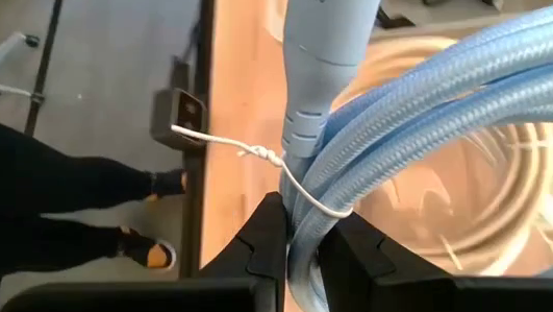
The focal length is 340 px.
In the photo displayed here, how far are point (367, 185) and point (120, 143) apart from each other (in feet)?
5.314

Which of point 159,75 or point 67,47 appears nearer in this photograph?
point 159,75

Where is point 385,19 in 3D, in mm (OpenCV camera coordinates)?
(96, -120, 293)

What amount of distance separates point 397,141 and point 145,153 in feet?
4.940

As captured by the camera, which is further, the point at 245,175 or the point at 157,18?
the point at 157,18

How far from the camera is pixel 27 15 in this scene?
2064mm

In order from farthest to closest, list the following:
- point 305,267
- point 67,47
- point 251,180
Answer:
1. point 67,47
2. point 251,180
3. point 305,267

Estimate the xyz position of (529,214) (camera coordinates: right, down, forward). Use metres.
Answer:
(0.133, 0.031, 0.178)

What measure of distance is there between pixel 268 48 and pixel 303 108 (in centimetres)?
28.0

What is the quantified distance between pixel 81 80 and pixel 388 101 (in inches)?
78.26

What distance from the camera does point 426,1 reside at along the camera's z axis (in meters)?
0.291

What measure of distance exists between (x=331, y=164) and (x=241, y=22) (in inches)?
12.64

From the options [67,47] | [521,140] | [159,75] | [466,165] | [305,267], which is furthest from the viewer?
[67,47]

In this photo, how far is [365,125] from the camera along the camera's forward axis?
77 mm

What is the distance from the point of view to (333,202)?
0.268 ft

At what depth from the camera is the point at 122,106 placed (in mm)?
1577

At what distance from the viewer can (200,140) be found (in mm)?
321

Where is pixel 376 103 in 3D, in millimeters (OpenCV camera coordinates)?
(23, -12, 77)

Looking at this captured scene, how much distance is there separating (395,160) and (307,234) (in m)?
0.029

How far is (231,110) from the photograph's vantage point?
33.7 cm

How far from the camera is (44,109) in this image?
5.778ft

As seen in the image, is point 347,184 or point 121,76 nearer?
point 347,184

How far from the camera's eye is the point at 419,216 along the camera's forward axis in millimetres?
256
